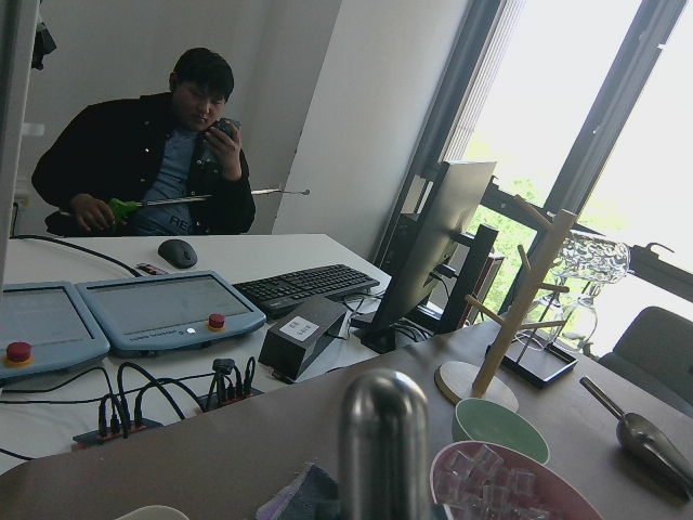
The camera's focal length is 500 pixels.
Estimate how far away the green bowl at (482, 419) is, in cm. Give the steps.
Actual span ≈ 13.0 cm
Edges: (454, 416), (544, 439)
Span in the image = √((544 - 454)² + (439 - 416)²) = 93 px
Depth = focal length · actual span / span in the image = 500 · 13.0 / 93 = 69.9 cm
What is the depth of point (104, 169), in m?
1.595
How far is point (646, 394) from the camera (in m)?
1.117
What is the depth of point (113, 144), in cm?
160.9
